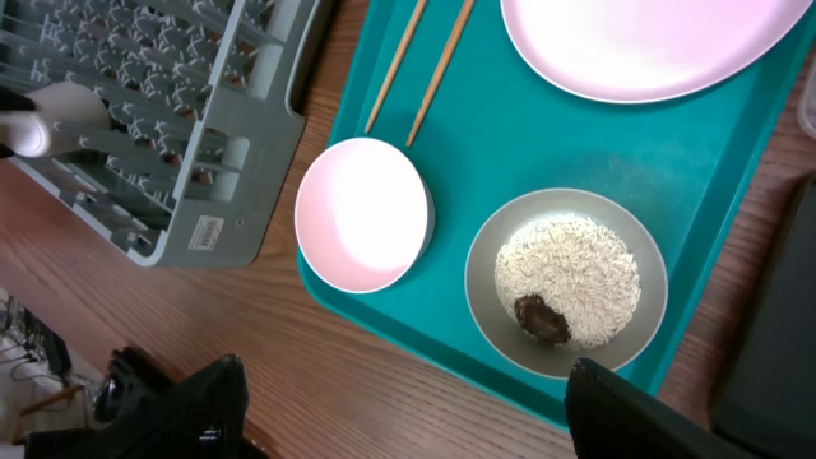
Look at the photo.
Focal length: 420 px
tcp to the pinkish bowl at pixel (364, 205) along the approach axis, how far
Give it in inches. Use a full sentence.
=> The forward offset of the pinkish bowl at pixel (364, 205) from the gripper's fingertips along the approach axis is 10.3 inches.
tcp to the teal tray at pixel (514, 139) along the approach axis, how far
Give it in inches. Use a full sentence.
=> The forward offset of the teal tray at pixel (514, 139) from the gripper's fingertips along the approach axis is 9.6 inches.
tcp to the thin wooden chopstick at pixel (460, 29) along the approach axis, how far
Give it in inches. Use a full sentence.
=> The forward offset of the thin wooden chopstick at pixel (460, 29) from the gripper's fingertips along the approach axis is 11.7 inches.
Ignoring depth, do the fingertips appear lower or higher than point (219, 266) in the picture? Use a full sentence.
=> The fingertips are lower in the picture.
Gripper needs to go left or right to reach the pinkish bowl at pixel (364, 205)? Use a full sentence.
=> Relative to my fingers, the pinkish bowl at pixel (364, 205) is on my left.
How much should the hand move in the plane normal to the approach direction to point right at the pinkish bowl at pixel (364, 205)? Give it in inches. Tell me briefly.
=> Move 1.4 inches left and 2.4 inches down.
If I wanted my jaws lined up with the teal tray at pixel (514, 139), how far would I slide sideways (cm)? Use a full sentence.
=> Relative to the jaws, the side-to-side position of the teal tray at pixel (514, 139) is 8.2 centimetres right.
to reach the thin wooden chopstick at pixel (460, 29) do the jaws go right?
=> yes
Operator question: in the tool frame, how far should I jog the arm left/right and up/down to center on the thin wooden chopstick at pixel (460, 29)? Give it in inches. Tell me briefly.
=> You'd move 1.7 inches right and 3.1 inches up.
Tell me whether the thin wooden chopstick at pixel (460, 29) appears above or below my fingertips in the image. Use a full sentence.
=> The thin wooden chopstick at pixel (460, 29) appears above the fingertips in the image.
